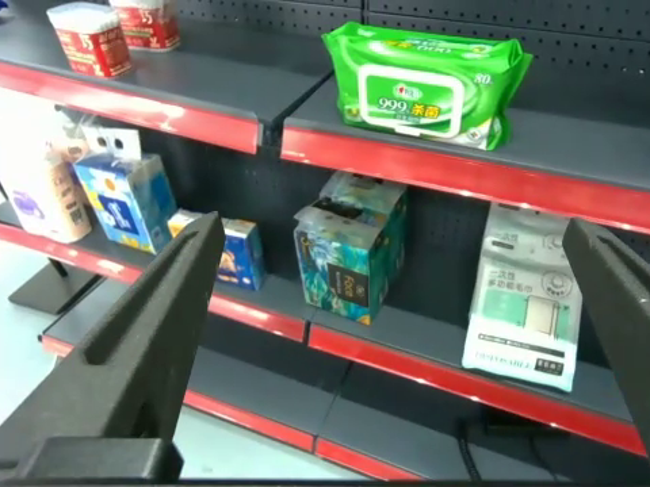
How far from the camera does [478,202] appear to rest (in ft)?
2.640

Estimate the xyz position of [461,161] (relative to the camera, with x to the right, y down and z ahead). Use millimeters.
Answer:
(148, -89, 475)

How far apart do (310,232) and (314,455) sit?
60.8 centimetres

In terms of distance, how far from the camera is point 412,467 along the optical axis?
931 mm

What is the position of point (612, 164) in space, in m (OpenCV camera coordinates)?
(0.306, -0.084, 0.449)

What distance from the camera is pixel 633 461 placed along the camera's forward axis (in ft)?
2.994

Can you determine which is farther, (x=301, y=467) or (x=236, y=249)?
(x=301, y=467)

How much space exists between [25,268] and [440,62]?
5.269ft

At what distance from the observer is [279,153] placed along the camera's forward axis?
55.2 centimetres

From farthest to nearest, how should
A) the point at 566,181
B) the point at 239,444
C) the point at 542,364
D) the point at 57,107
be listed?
the point at 239,444 → the point at 57,107 → the point at 542,364 → the point at 566,181

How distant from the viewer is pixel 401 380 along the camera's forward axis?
1.073m

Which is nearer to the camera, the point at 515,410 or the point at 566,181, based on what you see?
the point at 566,181

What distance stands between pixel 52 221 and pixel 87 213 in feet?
0.214

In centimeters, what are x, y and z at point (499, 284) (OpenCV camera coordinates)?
(29.2, 6.9, 72.4)

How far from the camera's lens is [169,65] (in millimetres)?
665

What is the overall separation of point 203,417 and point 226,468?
142 mm

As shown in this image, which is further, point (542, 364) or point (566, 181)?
point (542, 364)

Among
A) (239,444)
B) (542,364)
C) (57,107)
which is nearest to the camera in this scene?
(542,364)

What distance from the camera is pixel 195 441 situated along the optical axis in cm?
110.4

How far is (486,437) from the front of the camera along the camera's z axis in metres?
0.968

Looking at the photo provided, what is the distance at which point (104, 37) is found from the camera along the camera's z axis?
1.986ft

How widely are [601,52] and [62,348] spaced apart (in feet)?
4.354

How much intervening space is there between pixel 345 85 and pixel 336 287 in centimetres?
35.8
